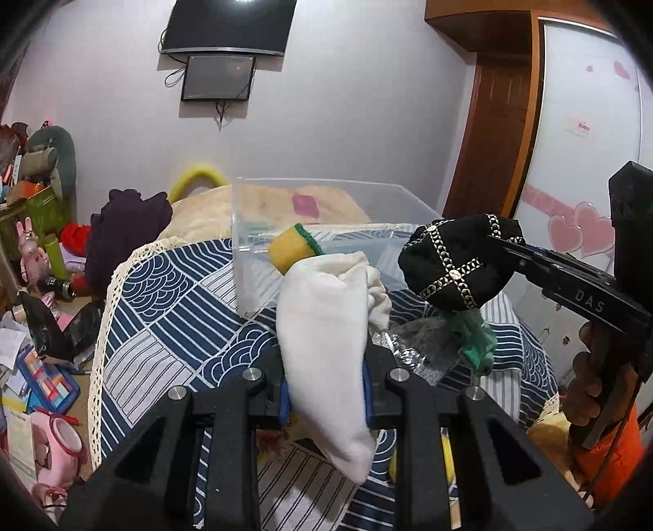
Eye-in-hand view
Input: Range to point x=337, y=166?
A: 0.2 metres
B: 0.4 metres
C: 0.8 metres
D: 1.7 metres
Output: D
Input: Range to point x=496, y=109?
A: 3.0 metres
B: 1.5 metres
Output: B
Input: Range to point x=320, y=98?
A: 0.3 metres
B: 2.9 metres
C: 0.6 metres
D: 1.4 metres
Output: D
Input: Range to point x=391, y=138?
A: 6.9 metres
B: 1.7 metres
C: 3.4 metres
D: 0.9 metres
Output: B
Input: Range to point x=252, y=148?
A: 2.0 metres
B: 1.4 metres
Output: B
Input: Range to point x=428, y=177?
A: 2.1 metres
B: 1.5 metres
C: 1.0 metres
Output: A
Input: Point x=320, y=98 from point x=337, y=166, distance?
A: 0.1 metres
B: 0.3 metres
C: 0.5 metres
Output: C
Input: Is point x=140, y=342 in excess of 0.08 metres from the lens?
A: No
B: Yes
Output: B
